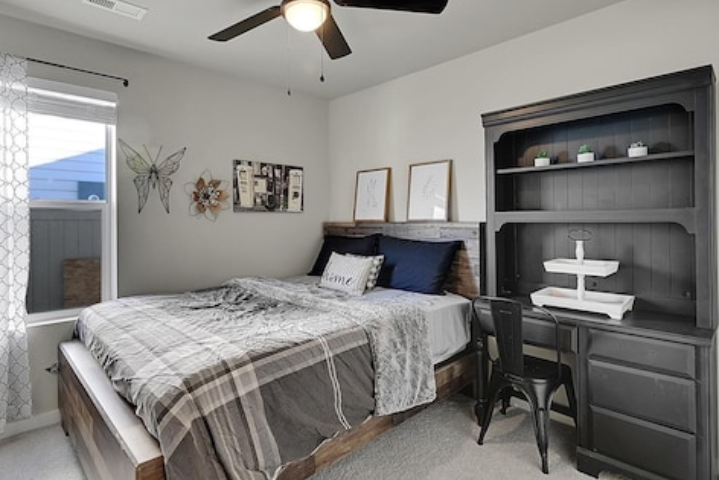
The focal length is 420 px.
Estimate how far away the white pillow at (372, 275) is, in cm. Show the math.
Edge pixels: (377, 254), (372, 288)
Actual span ≈ 26.9 cm
Apparent span = √((377 - 372)² + (288 - 254)²) = 34 px
Distance from the camera = focal length · actual span / apparent span = 420 · 26.9 / 34 = 332.3 cm
